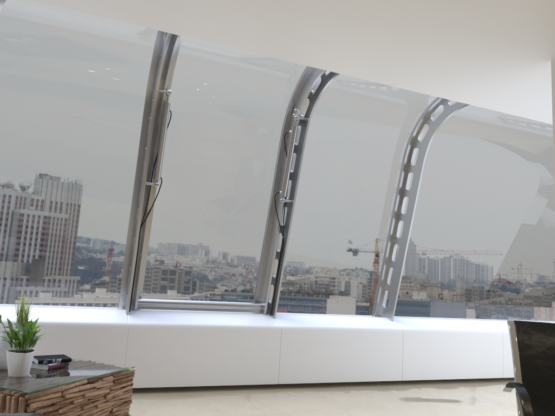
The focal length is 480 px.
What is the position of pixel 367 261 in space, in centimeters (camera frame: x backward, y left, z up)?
(-590, -111, -65)

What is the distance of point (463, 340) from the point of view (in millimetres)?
5904

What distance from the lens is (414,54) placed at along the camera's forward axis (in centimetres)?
372

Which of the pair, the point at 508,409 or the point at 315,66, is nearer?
the point at 315,66

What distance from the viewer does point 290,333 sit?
5.06m

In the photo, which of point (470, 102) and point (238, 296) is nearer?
point (470, 102)

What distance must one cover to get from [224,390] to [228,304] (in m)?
0.88

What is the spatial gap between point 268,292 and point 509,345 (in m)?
3.33

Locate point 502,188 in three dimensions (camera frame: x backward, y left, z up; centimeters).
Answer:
(-644, -302, 27)

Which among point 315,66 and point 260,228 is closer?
point 315,66

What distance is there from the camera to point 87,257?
187 inches

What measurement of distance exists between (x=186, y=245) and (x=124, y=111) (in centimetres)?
150

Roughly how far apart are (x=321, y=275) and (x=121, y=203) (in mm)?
2426

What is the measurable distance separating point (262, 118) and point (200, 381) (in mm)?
2736

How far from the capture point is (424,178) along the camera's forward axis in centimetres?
598

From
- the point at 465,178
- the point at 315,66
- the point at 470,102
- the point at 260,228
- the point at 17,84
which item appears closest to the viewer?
the point at 315,66

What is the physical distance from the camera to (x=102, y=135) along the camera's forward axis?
4611 millimetres

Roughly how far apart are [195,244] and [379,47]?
272cm

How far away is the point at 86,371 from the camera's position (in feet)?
10.8

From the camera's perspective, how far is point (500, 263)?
6.66 metres

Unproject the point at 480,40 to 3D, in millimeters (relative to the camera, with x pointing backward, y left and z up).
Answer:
(-3448, -1456, 1204)

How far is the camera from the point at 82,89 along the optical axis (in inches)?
176

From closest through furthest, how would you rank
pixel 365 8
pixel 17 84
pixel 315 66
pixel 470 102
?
pixel 365 8 → pixel 315 66 → pixel 17 84 → pixel 470 102
